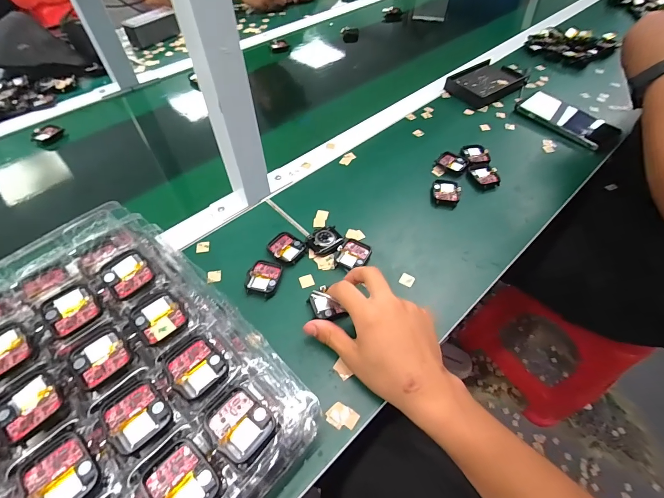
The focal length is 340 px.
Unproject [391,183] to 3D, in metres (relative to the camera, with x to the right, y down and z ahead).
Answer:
(0.090, -0.100, 0.509)

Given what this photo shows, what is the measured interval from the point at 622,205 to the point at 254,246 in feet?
2.191

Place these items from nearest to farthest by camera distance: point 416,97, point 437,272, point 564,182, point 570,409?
point 437,272
point 564,182
point 416,97
point 570,409

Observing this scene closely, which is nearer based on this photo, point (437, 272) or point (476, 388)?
point (437, 272)

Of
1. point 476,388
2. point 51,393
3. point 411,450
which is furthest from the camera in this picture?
point 476,388

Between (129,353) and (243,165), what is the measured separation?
0.251 meters

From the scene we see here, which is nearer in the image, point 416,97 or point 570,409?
point 416,97

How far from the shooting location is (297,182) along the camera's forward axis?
1.663 ft

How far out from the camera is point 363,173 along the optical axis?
525mm

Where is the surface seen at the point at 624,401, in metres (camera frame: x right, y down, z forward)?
(0.903, 0.471, 1.039)

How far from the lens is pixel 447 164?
1.704 ft

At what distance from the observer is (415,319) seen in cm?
31.8

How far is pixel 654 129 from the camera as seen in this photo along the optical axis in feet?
1.510

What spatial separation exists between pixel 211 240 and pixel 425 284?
10.86 inches

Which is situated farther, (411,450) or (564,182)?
(564,182)

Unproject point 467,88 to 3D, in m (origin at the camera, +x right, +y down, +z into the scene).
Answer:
(0.261, -0.308, 0.647)

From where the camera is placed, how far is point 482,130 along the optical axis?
0.585 metres

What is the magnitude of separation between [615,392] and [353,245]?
116.1 centimetres

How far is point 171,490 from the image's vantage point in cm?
21.2

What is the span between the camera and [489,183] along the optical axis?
1.611 ft

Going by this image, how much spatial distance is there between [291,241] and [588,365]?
2.698 ft

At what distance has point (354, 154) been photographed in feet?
1.788

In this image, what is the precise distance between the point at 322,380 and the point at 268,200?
26.1cm
